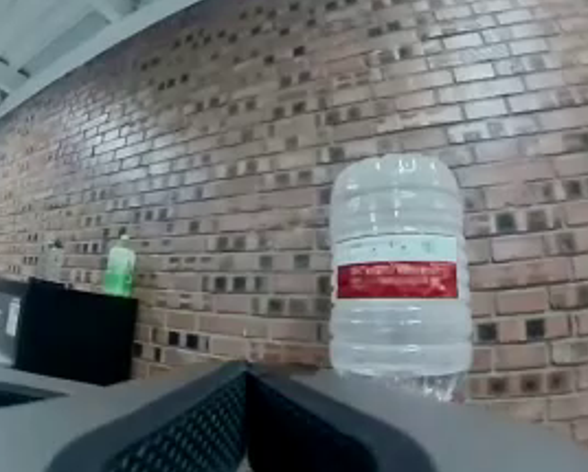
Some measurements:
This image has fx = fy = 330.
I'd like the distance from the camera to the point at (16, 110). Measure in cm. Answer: Roughly 202.3cm from the viewpoint.
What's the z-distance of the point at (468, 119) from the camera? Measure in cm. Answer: I'd estimate 80.6cm.
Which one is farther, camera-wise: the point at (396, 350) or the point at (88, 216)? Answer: The point at (88, 216), it's more distant.
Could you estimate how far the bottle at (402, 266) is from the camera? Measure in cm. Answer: Close to 50.4cm.
